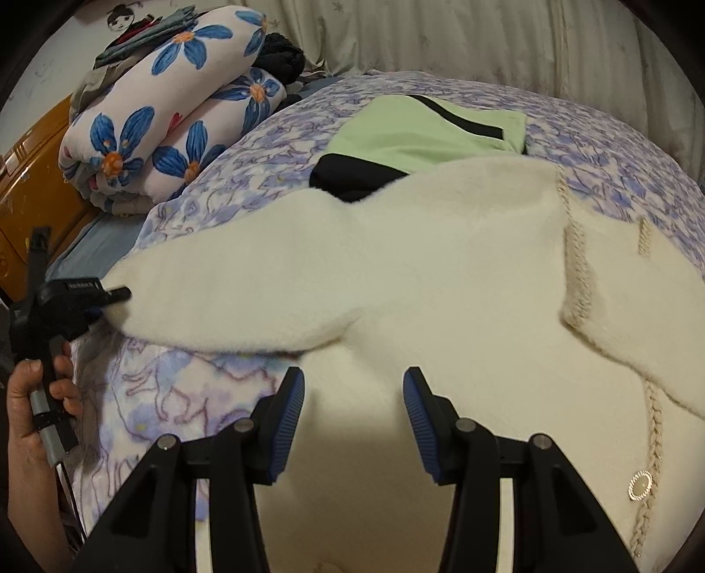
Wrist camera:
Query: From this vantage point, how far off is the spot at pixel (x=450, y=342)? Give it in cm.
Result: about 16.3 centimeters
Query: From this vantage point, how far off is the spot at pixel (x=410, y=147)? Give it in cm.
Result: about 29.5 centimeters
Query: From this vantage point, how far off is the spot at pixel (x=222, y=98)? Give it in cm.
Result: about 47.4 centimeters
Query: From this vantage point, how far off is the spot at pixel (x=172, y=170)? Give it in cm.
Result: about 42.0 centimeters
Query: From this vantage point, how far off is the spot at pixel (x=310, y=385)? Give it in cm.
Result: about 16.7 centimeters
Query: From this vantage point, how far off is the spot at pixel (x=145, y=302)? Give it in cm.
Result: about 25.5 centimeters
